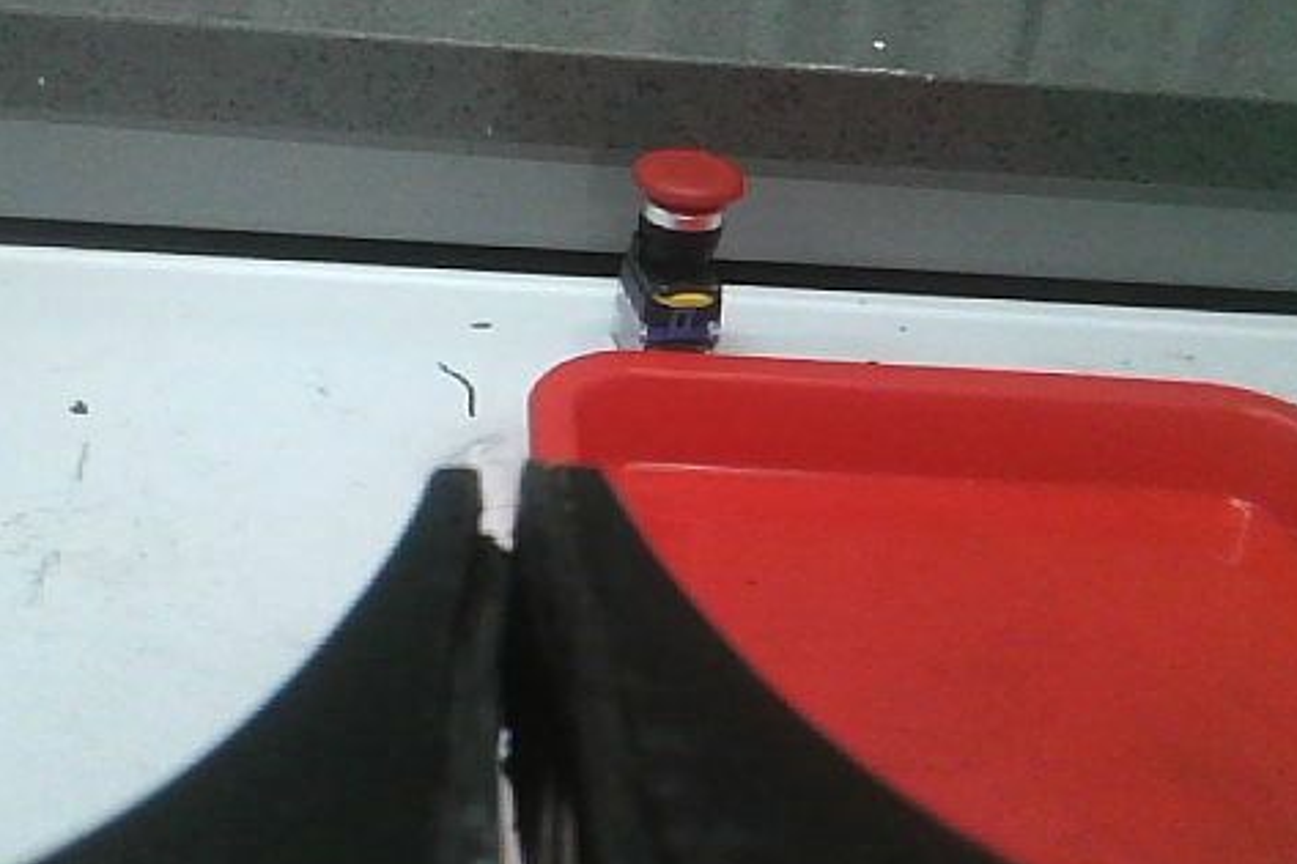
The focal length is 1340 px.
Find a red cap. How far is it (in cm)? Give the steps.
Location: (681, 179)
Edges: (637, 181), (744, 181)
Span in the image = 744 - 637 = 107 px
Physical span: about 3.7 cm
Distance from the camera = focal length * physical span / span in the image = 1340 * 3.7 / 107 = 46.3 cm
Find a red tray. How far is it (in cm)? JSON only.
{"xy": [1084, 607], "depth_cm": 38.7}
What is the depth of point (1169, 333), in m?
0.548
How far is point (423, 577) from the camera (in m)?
0.100
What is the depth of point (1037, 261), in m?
0.565
